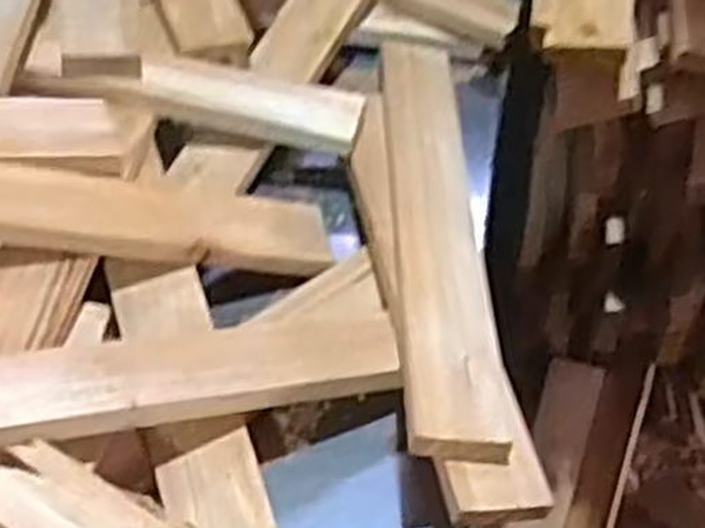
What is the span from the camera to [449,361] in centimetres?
72.7

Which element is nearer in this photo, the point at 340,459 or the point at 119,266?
the point at 340,459

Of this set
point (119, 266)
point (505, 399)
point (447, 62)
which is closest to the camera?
point (505, 399)

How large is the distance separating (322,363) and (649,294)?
0.453m

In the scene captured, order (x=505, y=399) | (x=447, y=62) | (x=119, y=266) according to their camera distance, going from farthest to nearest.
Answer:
(x=447, y=62)
(x=119, y=266)
(x=505, y=399)

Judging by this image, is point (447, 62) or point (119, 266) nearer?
point (119, 266)

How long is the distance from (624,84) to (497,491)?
1.384 ft

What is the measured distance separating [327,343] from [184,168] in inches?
9.76

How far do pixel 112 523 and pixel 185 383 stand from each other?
122 millimetres

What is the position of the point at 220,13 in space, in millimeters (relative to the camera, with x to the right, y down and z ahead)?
(-129, -244, 1052)

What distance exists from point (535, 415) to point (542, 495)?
628 mm

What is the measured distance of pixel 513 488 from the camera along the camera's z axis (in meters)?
0.668

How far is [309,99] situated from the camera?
100.2 cm

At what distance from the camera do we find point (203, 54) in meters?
1.005

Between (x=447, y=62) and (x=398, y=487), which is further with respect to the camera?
(x=447, y=62)

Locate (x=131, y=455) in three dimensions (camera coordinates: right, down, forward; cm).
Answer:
(-15.6, 13.6, 71.9)

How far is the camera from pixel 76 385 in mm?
687

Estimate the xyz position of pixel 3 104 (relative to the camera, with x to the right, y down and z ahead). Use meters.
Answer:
(-0.278, -0.125, 0.850)

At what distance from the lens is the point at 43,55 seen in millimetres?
943

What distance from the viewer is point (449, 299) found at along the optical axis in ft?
2.538

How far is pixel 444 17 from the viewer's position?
1112 millimetres

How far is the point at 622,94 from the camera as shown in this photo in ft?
3.007

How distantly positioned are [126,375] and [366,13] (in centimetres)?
55.4
